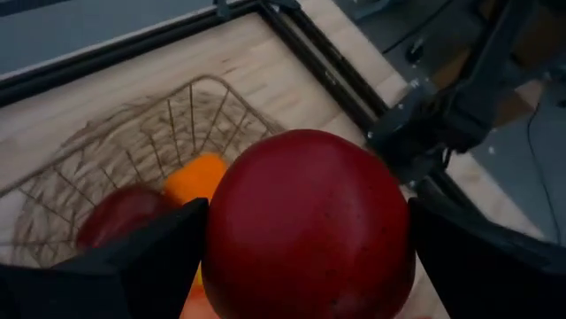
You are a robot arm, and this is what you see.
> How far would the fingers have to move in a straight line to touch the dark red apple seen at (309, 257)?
My estimate: 3.4 centimeters.
